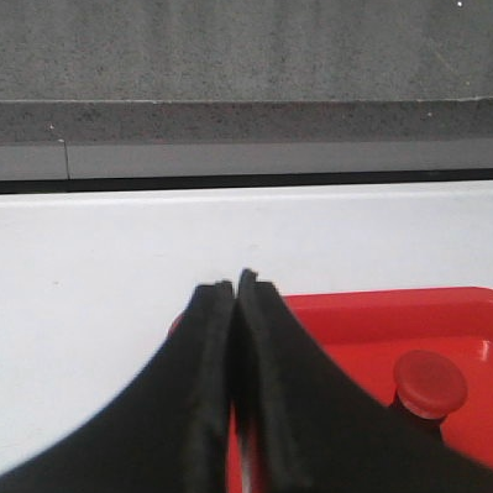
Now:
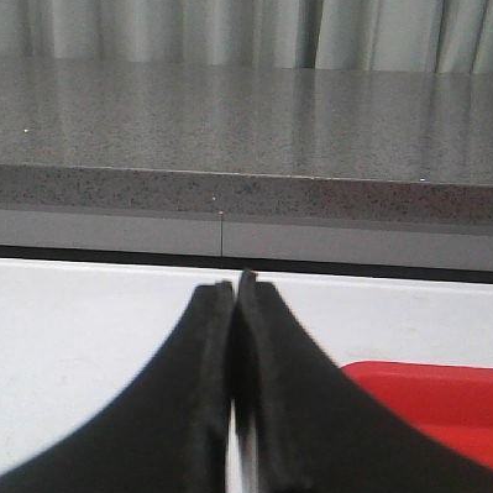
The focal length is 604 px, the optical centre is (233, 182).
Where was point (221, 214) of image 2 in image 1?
[61, 141]
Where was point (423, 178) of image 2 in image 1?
[264, 95]
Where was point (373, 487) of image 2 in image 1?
on the gripper
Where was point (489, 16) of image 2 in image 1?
out of view
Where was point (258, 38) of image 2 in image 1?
out of view
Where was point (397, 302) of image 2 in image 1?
[241, 215]
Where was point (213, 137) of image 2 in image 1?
[46, 43]
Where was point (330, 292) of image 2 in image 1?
[178, 210]
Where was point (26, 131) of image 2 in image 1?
out of view
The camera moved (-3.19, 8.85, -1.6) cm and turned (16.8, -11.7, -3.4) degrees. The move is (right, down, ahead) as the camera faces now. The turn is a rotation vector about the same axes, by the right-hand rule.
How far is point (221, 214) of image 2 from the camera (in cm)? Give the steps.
Same point in image 1: (61, 141)
Lens distortion: small
With the camera's turn undone = (61, 141) rotated by (-16.8, 11.7, 3.4) degrees = (185, 313)
Shift in y = 313 − 214 = 99 px
Pixels from centre = 313 − 182 = 131 px
Depth = (focal length × move down − pixels from centre × move ahead) ÷ shift = (604 × 8.85 − 131 × (-1.6)) ÷ 99 = (5345.4 − (-209.6)) ÷ 99 = 5555 ÷ 99 = 56.1 cm
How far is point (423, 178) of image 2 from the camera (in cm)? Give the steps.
Same point in image 1: (264, 95)
Lens distortion: small
With the camera's turn undone = (264, 95) rotated by (-16.8, 11.7, 3.4) degrees = (392, 280)
Shift in y = 280 − 178 = 102 px
Pixels from centre = 280 − 182 = 98 px
Depth = (focal length × move down − pixels from centre × move ahead) ÷ shift = (604 × 8.85 − 98 × (-1.6)) ÷ 102 = (5345.4 − (-156.8)) ÷ 102 = 5502.2 ÷ 102 = 53.9 cm
